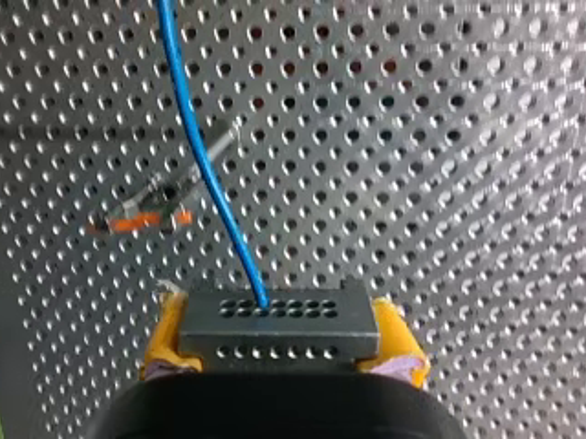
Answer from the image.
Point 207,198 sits 373 mm from the camera.
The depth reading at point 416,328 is 391 mm.
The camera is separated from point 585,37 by 316 mm.
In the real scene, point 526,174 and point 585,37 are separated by 81 mm, point to point.
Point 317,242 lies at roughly 376 mm from the camera.
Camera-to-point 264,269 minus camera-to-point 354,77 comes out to 52 mm.
